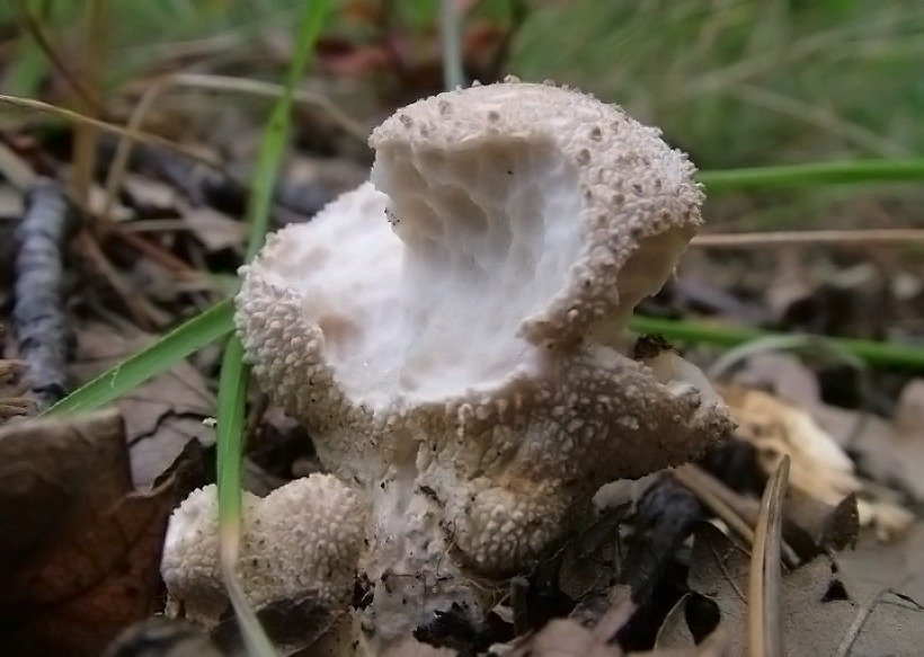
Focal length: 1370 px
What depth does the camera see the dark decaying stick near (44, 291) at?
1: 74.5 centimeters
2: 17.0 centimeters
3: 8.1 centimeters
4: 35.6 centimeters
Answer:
2
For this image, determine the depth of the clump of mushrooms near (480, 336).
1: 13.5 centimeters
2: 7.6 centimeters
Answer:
1
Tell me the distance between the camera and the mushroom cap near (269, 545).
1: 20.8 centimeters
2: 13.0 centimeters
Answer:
2
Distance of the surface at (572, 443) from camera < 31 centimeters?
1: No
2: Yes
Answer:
2
